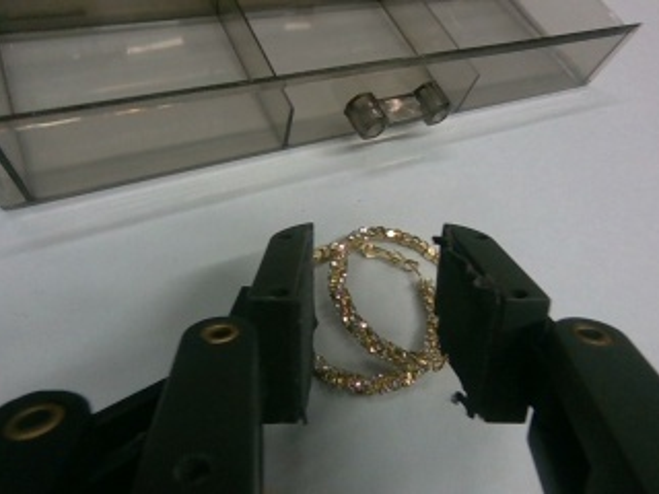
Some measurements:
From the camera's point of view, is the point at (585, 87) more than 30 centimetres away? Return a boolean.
False

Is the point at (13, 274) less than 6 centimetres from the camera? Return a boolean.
False

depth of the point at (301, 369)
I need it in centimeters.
Approx. 7.6 centimetres.

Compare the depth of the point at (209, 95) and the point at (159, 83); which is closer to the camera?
The point at (209, 95).

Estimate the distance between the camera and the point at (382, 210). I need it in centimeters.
Approx. 14.4 centimetres.

